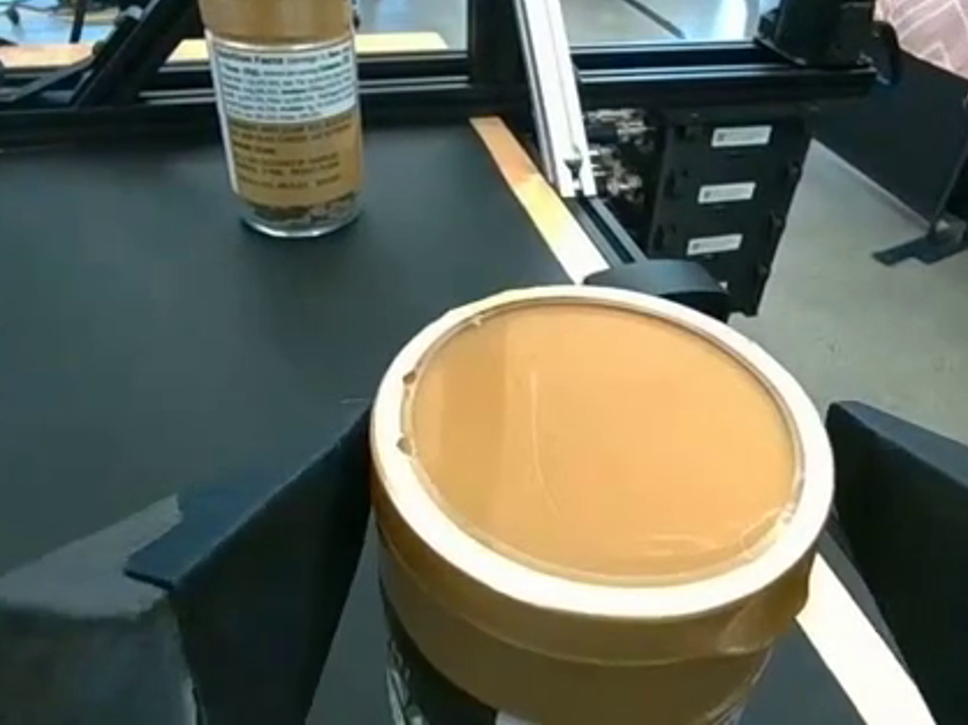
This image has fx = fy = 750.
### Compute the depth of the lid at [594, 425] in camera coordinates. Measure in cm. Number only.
9.5

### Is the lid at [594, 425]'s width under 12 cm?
Yes.

